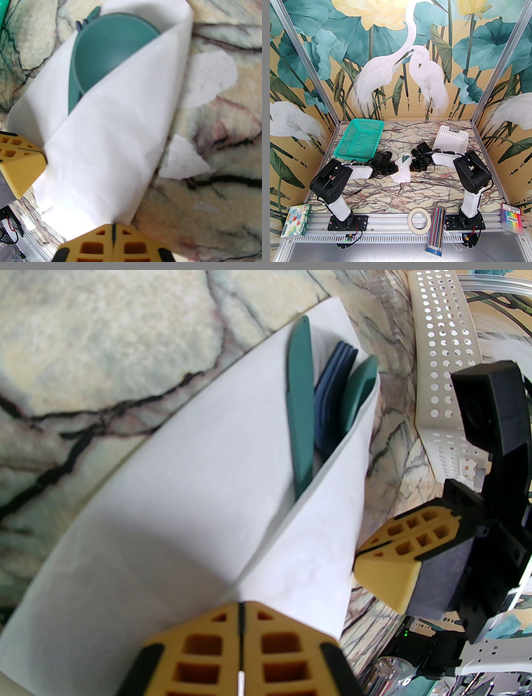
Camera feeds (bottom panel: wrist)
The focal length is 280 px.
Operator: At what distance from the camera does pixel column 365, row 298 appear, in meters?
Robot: Approx. 0.147 meters
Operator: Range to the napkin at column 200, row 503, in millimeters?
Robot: Approx. 80 millimeters
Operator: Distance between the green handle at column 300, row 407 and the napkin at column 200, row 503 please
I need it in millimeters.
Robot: Approx. 50 millimeters
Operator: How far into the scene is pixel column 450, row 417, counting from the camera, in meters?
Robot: Approx. 0.192 meters
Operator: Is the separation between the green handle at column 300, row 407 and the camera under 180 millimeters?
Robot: Yep
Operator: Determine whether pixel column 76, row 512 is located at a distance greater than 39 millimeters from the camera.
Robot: Yep
